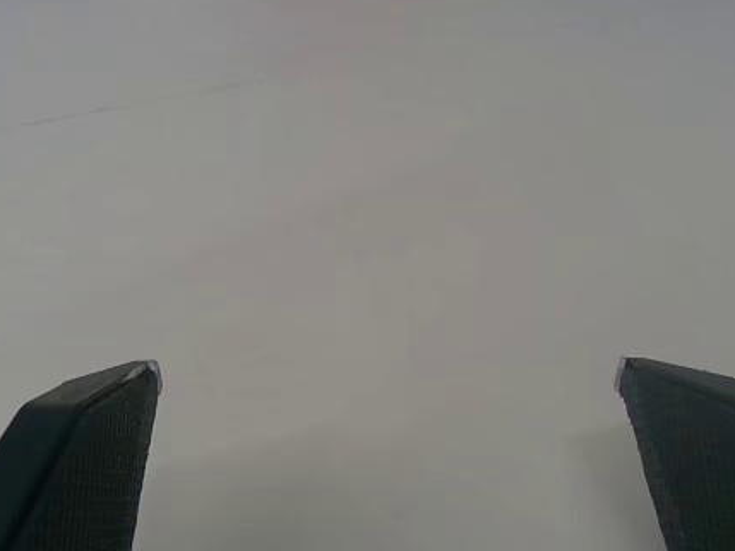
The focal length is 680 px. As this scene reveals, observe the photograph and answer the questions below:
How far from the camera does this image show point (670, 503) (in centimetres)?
8.7

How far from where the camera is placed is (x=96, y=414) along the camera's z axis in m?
0.075

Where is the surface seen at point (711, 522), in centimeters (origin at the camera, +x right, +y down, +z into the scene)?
(4.0, 2.9, 7.8)

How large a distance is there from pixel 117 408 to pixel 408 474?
0.052 meters

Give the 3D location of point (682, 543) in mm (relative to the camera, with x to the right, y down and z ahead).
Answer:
(39, 34, 84)

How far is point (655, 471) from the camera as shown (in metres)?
0.092

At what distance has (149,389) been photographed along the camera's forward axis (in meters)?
0.095

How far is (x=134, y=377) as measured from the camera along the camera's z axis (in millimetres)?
91

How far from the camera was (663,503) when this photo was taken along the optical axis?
0.089m

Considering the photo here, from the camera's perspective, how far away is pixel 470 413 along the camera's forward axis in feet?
0.405

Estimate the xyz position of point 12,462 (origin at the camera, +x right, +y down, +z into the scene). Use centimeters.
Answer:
(-3.5, 1.9, 6.4)

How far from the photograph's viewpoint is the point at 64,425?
0.069m

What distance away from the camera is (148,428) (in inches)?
3.72
